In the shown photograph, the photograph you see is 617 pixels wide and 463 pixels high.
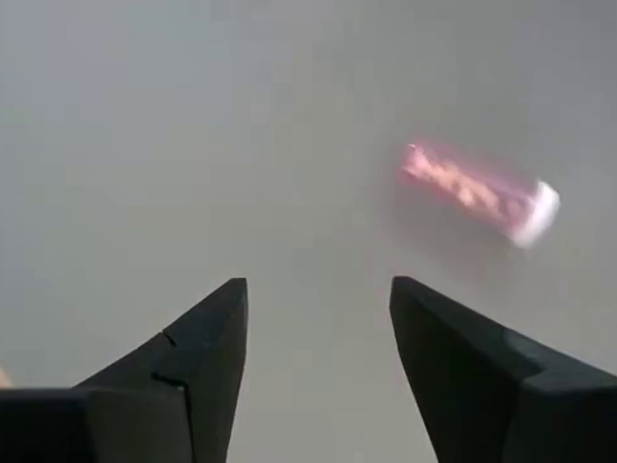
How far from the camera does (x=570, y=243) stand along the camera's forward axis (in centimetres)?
19.6

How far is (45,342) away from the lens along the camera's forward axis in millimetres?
268

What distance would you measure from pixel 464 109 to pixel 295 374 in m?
0.161

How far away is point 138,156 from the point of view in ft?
0.810

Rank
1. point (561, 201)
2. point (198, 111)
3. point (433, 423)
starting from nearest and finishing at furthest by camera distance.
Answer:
point (433, 423)
point (561, 201)
point (198, 111)

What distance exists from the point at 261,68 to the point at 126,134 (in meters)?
0.091

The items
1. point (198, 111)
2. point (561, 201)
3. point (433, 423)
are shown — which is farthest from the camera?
point (198, 111)

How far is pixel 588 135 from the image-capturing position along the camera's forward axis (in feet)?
0.634

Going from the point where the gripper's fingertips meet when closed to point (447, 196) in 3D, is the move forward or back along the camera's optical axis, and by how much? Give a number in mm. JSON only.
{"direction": "forward", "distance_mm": 98}

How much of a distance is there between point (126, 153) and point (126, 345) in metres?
0.117

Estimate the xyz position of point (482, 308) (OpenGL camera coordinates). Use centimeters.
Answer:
(8.3, -3.7, -20.6)

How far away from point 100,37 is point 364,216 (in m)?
0.193

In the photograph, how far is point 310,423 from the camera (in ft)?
0.750

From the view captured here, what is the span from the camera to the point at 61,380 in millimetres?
266

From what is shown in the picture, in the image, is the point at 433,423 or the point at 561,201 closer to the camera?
the point at 433,423

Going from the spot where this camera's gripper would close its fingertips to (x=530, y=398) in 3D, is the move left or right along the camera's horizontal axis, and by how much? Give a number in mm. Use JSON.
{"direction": "right", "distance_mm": 26}

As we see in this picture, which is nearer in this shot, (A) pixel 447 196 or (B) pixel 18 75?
(A) pixel 447 196

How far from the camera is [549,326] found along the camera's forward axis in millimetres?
199

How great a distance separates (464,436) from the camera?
0.077 meters

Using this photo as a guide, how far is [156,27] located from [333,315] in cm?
19.4

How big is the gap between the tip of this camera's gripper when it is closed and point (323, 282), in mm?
115

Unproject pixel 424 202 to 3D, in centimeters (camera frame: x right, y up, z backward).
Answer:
(5.7, 1.4, -21.1)

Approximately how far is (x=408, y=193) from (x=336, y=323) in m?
0.076

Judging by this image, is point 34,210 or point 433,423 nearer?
point 433,423

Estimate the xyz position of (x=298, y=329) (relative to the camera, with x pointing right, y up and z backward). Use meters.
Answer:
(-0.006, -0.053, -0.228)

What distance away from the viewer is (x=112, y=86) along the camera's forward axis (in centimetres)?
24.9

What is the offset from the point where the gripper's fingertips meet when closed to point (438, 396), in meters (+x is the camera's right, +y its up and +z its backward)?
(0.021, -0.016, 0.023)
